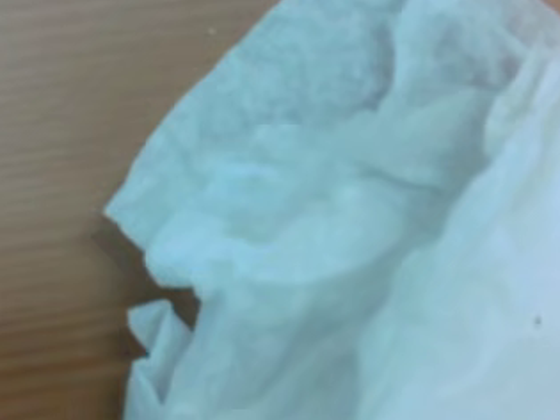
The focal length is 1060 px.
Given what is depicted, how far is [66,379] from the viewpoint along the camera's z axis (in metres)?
0.170

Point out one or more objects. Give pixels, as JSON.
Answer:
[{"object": "tissue", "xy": [441, 315]}]

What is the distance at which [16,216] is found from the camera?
0.171m

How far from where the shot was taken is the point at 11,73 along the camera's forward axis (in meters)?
0.171

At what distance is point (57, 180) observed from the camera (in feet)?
0.564

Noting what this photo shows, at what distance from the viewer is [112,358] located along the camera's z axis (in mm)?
172

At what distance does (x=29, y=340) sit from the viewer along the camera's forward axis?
170 mm
